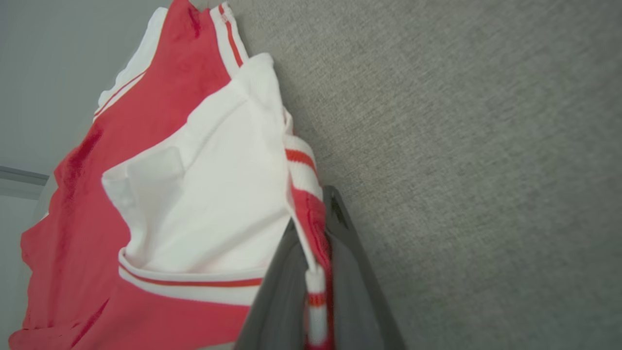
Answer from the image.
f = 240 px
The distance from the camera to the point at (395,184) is 9 cm.
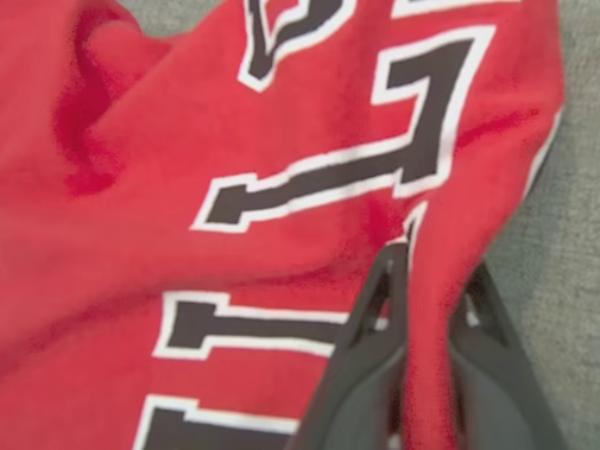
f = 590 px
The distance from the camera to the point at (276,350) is 10 cm.
